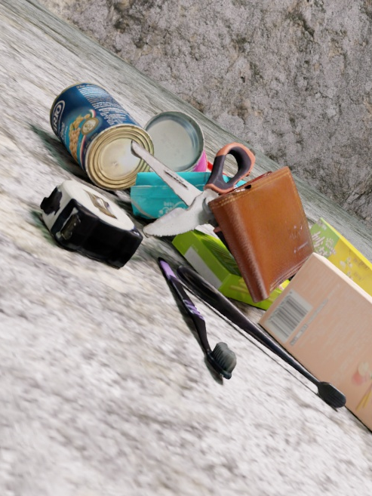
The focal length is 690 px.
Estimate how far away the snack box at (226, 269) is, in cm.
71.4
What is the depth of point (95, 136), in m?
0.684
